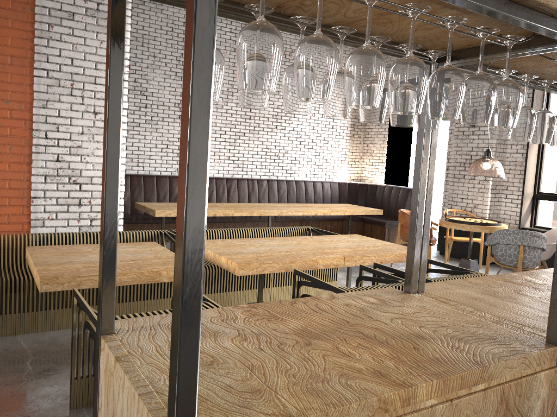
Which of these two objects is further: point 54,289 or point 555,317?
point 54,289

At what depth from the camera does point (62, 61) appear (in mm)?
4438

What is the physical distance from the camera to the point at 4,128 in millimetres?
4278

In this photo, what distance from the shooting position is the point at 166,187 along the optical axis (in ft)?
27.0

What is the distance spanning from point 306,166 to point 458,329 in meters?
8.88

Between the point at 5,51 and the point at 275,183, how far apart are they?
5.79m

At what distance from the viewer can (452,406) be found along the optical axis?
118 cm

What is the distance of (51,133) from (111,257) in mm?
3650

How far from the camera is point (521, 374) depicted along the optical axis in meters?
1.33

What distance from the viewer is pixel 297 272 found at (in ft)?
11.8

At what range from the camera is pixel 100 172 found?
471 cm

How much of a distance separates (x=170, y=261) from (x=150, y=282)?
1.04 feet

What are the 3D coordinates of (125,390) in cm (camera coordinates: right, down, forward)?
(-34, 43, 107)

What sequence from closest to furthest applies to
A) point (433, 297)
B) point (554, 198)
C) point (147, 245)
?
point (433, 297)
point (147, 245)
point (554, 198)

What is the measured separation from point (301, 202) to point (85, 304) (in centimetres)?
736

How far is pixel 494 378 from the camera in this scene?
1.27 meters

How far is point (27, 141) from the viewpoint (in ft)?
14.4

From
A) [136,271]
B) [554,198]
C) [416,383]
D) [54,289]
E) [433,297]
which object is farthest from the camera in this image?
[554,198]

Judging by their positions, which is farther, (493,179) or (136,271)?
(493,179)

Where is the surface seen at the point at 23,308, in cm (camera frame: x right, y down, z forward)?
(-234, 101, 442)

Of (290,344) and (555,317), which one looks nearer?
(290,344)

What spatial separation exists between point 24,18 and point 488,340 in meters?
4.51

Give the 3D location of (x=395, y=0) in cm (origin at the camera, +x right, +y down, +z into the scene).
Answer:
(30, -52, 126)
